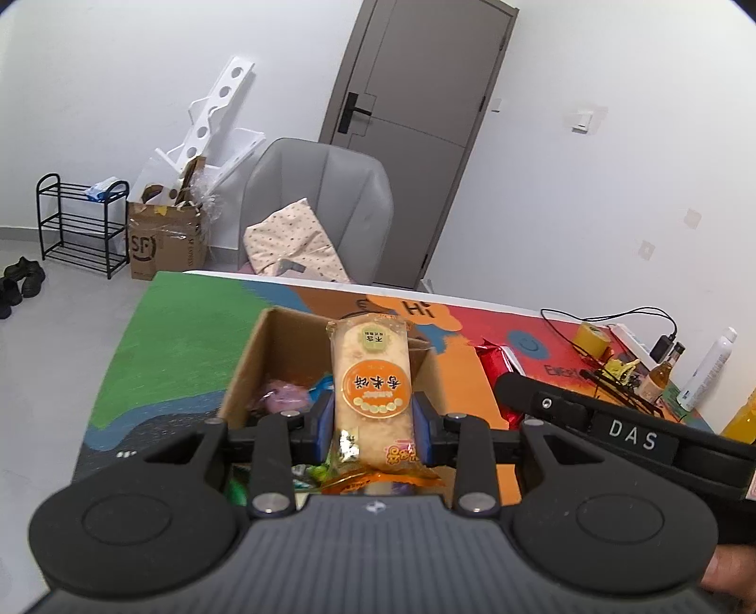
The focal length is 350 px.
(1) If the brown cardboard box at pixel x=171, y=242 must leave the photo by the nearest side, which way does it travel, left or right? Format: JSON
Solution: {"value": "left"}
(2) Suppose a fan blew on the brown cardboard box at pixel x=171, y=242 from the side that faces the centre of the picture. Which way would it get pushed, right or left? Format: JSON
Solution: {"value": "left"}
